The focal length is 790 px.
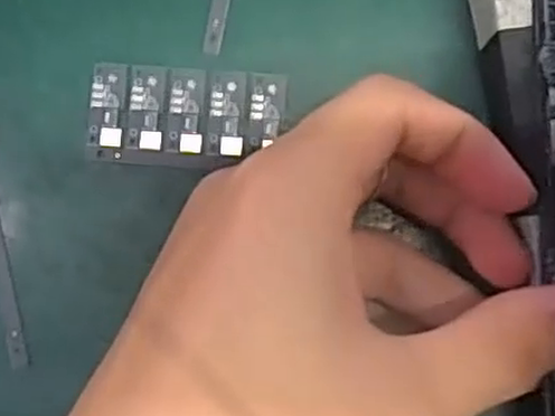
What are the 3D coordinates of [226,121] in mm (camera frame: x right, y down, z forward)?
(-15, -26, 236)

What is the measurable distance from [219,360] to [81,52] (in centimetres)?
11.8

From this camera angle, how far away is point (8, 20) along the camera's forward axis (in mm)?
236

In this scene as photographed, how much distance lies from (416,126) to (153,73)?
8.3 cm

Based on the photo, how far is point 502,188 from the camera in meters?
0.207

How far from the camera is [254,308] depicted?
0.167 meters

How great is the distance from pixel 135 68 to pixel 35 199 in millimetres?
50

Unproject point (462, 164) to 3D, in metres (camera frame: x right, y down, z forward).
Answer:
(0.046, -0.011, 0.207)

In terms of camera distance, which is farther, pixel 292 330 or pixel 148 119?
pixel 148 119

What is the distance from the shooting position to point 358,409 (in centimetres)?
17.2

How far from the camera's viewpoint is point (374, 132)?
192mm

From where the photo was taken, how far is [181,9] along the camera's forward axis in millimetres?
238

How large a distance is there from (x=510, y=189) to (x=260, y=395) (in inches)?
3.40

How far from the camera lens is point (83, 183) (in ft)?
0.771

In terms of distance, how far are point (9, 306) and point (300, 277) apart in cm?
10.5

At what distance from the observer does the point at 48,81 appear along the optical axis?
0.775 ft

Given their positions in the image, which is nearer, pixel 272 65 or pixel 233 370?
pixel 233 370

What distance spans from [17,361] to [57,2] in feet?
0.359

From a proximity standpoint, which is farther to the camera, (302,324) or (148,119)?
(148,119)

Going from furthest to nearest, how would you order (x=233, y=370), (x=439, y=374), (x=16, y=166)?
(x=16, y=166) > (x=439, y=374) > (x=233, y=370)

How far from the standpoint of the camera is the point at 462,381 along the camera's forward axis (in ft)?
0.614

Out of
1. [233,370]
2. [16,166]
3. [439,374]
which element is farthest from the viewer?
[16,166]

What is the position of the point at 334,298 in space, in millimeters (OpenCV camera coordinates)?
(12, 19, 175)
